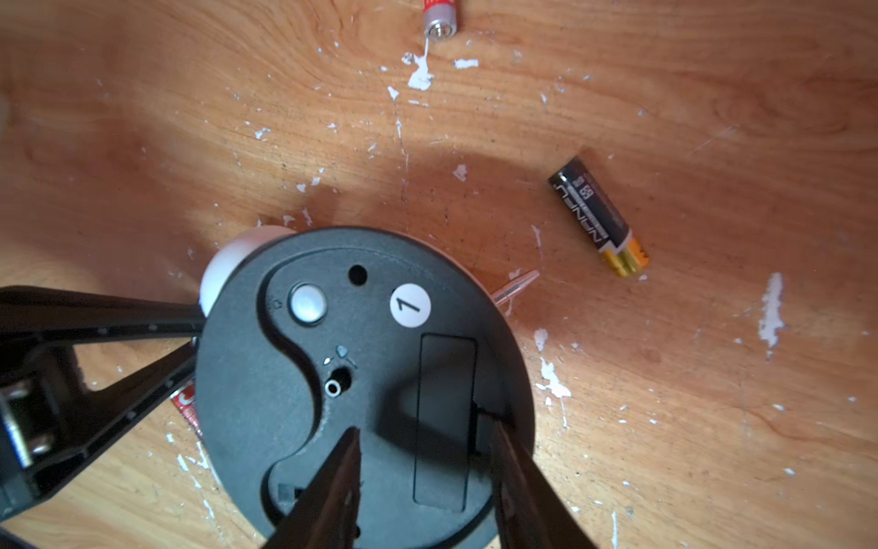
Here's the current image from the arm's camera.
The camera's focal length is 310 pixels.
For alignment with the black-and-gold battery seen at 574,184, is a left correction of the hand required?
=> No
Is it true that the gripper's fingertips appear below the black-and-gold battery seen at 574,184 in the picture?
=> Yes
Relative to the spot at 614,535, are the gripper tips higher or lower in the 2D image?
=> Higher
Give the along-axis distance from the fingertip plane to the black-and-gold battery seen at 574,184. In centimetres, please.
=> 6
